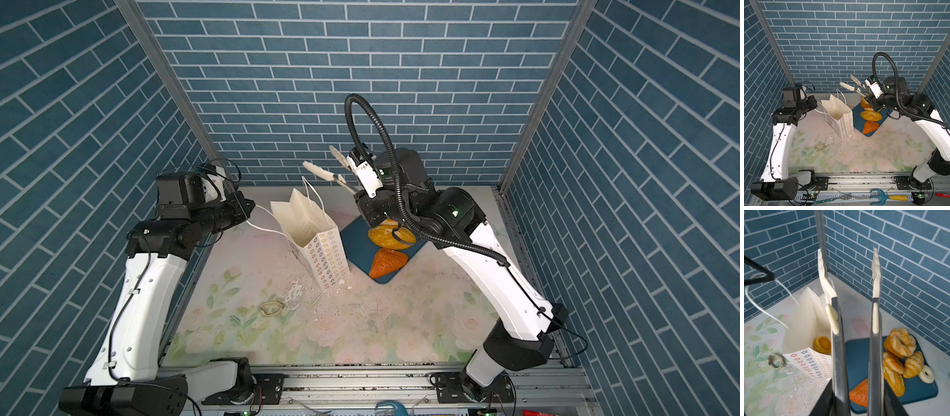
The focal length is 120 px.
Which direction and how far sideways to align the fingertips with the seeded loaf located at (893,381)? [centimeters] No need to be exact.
Right by 15 cm
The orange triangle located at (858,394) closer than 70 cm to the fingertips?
Yes
